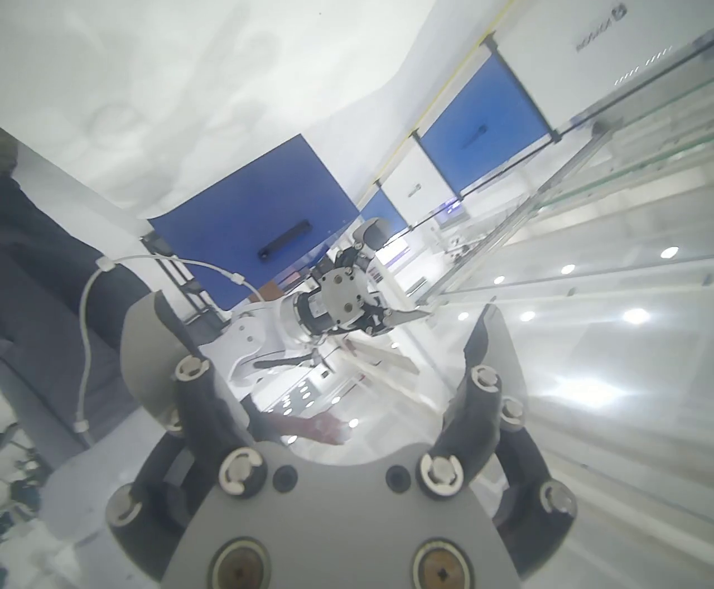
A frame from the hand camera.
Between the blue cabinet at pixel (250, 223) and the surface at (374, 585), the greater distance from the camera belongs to the blue cabinet at pixel (250, 223).
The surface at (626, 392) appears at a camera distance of 3.95 meters.
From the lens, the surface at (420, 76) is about 2.36 meters away.
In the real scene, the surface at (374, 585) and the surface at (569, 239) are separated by 6.77 meters, point to point.
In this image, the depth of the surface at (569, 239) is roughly 5.07 meters.
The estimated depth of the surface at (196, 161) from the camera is 0.40 meters.
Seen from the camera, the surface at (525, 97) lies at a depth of 2.42 meters.
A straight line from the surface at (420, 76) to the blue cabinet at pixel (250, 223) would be 2.73 meters long.
